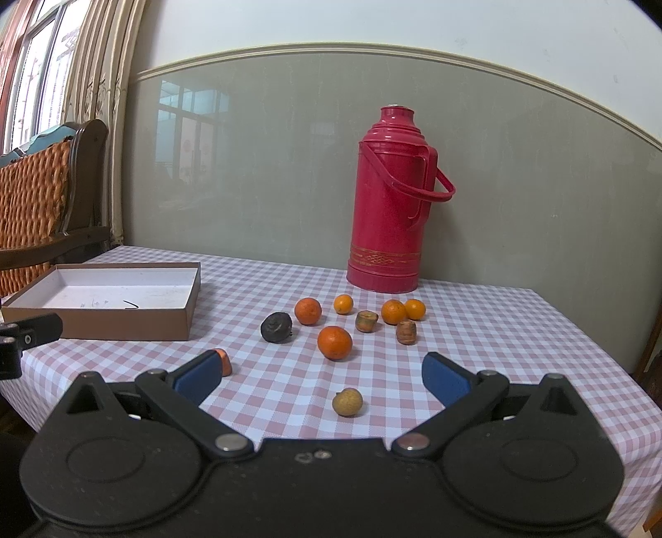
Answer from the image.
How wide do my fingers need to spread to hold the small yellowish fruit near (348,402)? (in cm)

Approximately 2.8 cm.

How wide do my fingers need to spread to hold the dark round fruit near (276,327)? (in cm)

Approximately 4.2 cm.

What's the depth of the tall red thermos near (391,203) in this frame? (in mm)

It's about 545 mm away.

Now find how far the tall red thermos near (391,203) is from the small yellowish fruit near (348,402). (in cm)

Roughly 39.1 cm in a straight line.

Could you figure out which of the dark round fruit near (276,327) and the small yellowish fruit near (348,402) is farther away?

The dark round fruit is the farther one.

